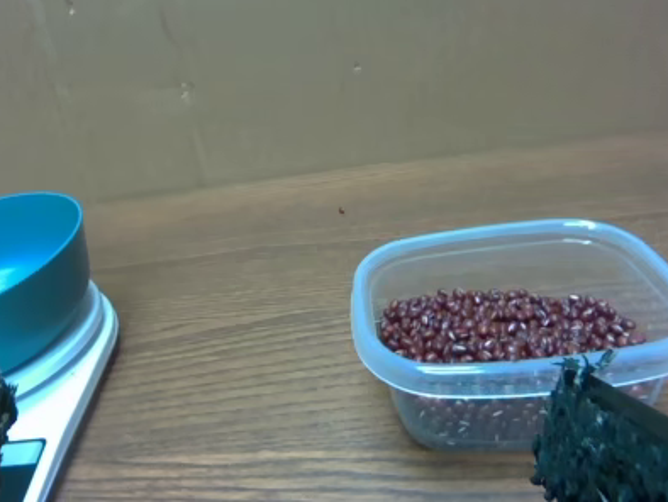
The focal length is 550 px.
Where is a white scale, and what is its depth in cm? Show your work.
Location: (58, 377)
Edge pixels: (5, 374), (84, 409)
Span in pixels = √((84 − 5)² + (409 − 374)²) = 86 px
Physical span ≈ 5.3 cm
Distance from the camera = focal length × physical span ÷ span in pixels = 550 × 5.3 ÷ 86 = 33.9 cm
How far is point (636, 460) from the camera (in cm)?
7.5
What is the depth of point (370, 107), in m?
0.60
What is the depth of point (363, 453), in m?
0.29
